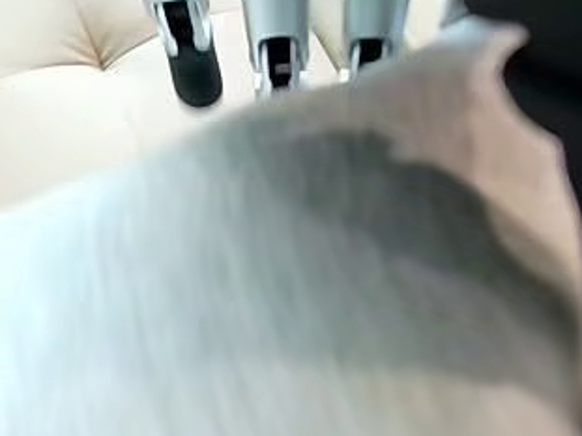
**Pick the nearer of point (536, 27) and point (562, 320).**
Point (536, 27).

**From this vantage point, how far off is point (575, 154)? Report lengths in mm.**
62 millimetres.

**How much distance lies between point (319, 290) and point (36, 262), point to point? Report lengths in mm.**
49 millimetres.

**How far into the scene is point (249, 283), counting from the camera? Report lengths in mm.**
94 millimetres.

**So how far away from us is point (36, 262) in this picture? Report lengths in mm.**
107 millimetres.

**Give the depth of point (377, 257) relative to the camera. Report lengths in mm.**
97 millimetres.

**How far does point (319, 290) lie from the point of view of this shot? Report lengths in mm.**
93 millimetres.

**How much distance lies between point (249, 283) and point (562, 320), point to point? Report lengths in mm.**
50 millimetres.

